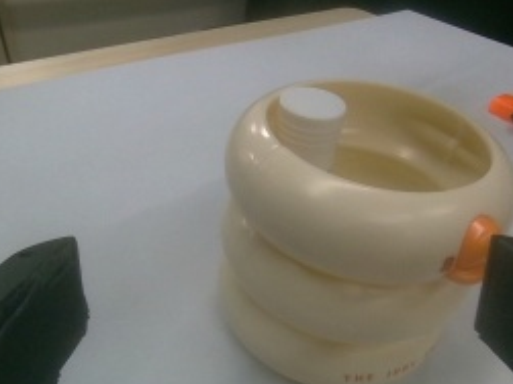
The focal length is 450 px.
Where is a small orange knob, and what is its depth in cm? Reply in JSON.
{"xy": [471, 262], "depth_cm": 12.8}
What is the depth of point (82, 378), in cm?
18.5
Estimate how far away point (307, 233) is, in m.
0.135
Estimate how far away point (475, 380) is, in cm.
19.5
